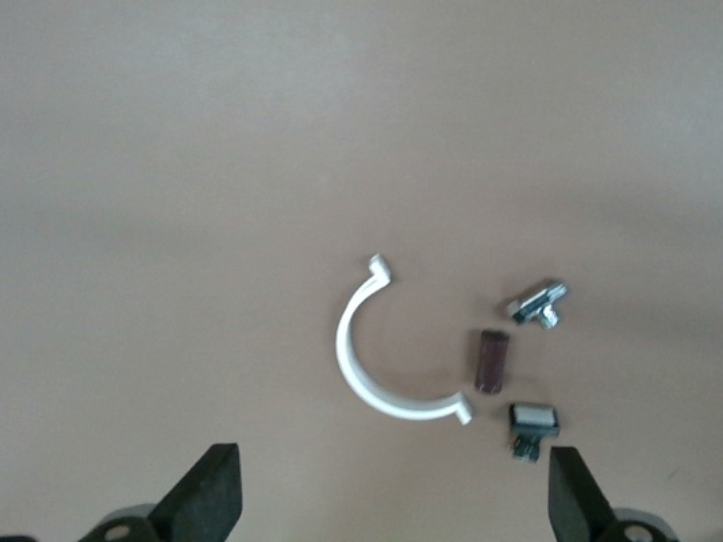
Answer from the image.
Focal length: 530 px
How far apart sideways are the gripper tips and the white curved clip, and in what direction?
Left by 4.7 centimetres
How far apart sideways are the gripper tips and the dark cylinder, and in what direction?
Right by 7.6 centimetres
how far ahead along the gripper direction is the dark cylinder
35.9 centimetres
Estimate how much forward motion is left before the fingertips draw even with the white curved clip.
38.0 centimetres
